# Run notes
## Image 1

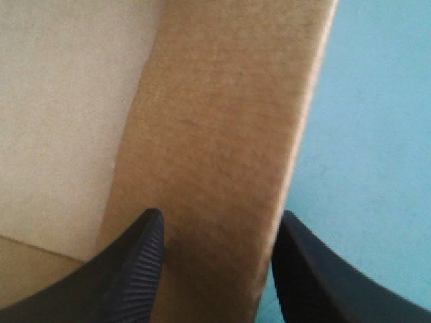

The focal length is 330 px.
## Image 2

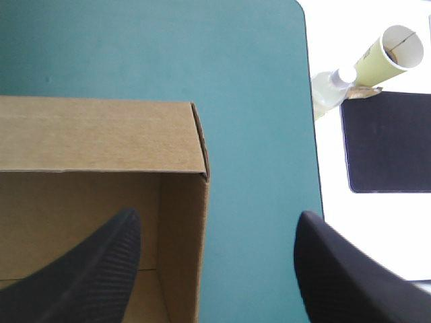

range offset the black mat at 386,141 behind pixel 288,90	5.0 inches.
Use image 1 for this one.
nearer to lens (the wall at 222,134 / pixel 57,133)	The wall at 222,134.
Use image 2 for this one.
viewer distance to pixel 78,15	15.5 inches.
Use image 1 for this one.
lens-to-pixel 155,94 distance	6.9 inches.
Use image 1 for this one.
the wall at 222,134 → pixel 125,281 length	2.5 inches.
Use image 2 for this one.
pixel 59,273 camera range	3.0 inches.
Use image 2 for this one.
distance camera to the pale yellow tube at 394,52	21.5 inches.
